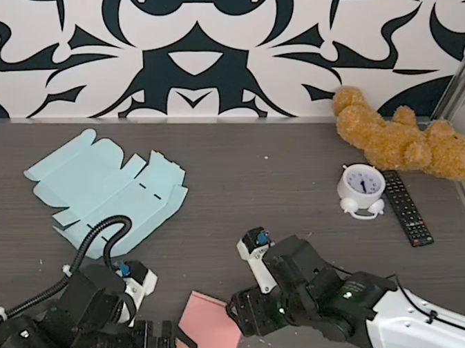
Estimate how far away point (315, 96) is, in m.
1.240
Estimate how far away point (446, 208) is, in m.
1.084
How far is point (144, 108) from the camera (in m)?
1.264
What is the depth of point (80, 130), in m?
1.214
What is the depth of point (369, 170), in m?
1.115
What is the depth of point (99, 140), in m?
1.178
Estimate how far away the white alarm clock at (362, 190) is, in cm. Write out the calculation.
Endpoints: (362, 162), (362, 218)
True size ≈ 12.4 cm
Size in the image = 218 - 162 = 56 px
Focal length ≈ 520 px
Distance from the camera = focal length × true size / size in the image = 520 × 12.4 / 56 = 115.1 cm
